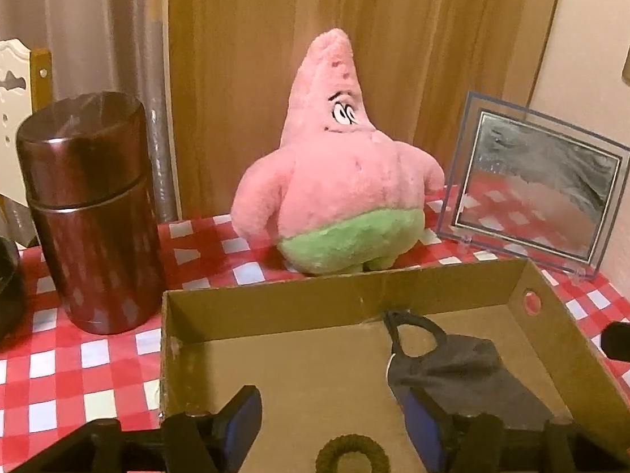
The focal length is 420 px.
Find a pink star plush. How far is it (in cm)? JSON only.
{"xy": [341, 172], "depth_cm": 35.6}
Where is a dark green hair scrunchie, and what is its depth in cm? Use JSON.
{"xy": [353, 467], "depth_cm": 28.6}
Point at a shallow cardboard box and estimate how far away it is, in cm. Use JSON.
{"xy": [346, 285], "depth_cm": 35.3}
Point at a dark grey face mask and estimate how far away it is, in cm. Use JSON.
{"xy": [459, 370], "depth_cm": 33.3}
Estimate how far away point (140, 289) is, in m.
0.349
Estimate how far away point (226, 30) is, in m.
0.351
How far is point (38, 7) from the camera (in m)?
0.745
